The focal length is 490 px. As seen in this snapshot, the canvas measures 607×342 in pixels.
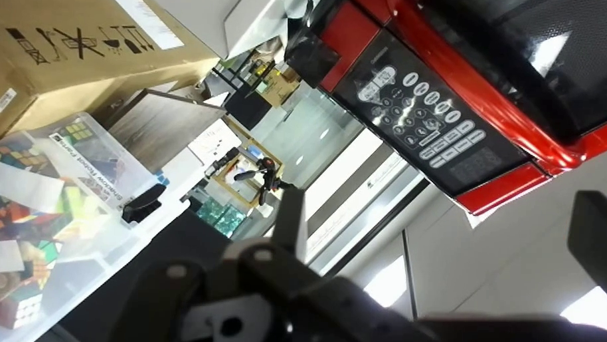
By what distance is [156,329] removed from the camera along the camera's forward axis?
9.4 centimetres

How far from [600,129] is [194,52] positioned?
1.07 m

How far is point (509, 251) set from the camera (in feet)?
9.16

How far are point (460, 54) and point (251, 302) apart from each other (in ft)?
0.95

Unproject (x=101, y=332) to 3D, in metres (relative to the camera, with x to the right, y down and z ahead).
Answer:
(-0.571, 0.459, 1.481)

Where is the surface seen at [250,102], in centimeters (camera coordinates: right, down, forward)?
(-37.2, -48.9, 351.7)

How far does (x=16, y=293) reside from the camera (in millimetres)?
915

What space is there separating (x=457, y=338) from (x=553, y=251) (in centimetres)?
273.2

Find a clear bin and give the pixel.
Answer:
(12, 240)

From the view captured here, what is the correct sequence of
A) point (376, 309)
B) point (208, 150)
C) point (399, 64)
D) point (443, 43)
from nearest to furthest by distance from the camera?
point (376, 309), point (443, 43), point (399, 64), point (208, 150)

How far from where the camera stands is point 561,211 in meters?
2.61

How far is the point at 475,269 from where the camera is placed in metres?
2.97

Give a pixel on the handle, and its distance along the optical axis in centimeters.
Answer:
(471, 83), 35.3 centimeters

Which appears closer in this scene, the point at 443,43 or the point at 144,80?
the point at 443,43

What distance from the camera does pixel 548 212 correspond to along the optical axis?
106.43 inches

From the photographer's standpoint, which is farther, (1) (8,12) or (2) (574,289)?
(2) (574,289)

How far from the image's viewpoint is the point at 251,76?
136.96 inches

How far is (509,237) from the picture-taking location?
9.432ft

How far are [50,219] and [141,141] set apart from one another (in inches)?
11.85
